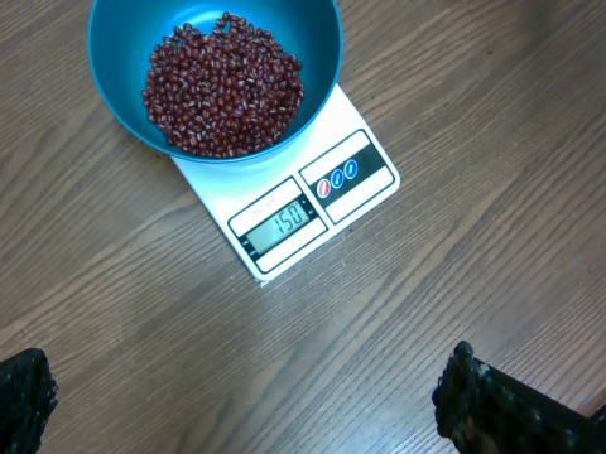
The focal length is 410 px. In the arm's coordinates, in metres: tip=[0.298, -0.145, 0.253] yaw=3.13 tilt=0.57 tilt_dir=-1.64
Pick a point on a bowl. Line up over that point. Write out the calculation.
Bowl: at (115, 62)
Where the gripper would land: (242, 301)
Offset right in the picture ~ -0.093 m
Offset up in the picture ~ 0.173 m
Picture right, in the arm's axes = (cos(yaw), sin(yaw)) = (cos(3.13), sin(3.13)) = (-1.000, 0.012)
Picture up, in the arm's axes = (-sin(yaw), cos(yaw)) = (-0.012, -1.000)
Move = offset right * picture right + offset up * picture up = -0.093 * (-1.000, 0.012) + 0.173 * (-0.012, -1.000) = (0.091, -0.174) m
Target = tip + move = (0.298, -0.145) + (0.091, -0.174) = (0.389, -0.319) m
Distance to move = sqrt(0.091**2 + (-0.174)**2) = 0.196 m
Lined up before the move (within 0.02 m)? 0.196 >= 0.02, so no
